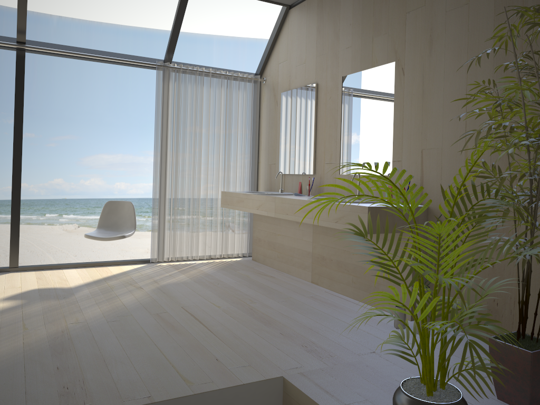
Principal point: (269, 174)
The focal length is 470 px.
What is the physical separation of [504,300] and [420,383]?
1278mm

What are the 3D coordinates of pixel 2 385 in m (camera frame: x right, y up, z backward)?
(-1.17, -0.92, -2.04)

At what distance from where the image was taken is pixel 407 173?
3.39 m

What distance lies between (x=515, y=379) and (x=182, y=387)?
142 cm

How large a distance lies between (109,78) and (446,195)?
1430cm

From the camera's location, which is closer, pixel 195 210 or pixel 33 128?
pixel 195 210

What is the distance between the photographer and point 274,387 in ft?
7.17

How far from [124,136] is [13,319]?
1216 centimetres

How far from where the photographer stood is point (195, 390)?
2041 millimetres

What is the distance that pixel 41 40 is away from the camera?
1362cm

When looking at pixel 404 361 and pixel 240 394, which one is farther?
pixel 404 361

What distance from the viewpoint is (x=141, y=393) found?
2.00 m

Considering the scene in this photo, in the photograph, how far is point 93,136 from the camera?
14226 millimetres

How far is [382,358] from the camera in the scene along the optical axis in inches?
97.1

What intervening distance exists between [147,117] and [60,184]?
3285 mm

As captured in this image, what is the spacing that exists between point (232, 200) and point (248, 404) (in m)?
2.81

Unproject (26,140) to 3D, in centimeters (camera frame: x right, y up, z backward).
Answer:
(-703, 98, -1345)

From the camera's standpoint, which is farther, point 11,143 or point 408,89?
point 11,143

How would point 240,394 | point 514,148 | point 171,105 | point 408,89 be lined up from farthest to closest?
1. point 171,105
2. point 408,89
3. point 240,394
4. point 514,148

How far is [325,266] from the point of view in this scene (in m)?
4.02

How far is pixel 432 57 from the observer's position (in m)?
3.21

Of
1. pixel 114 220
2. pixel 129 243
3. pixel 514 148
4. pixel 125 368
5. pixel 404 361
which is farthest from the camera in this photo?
pixel 129 243

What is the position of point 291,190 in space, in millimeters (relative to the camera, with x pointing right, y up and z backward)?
(220, -161, -4808)
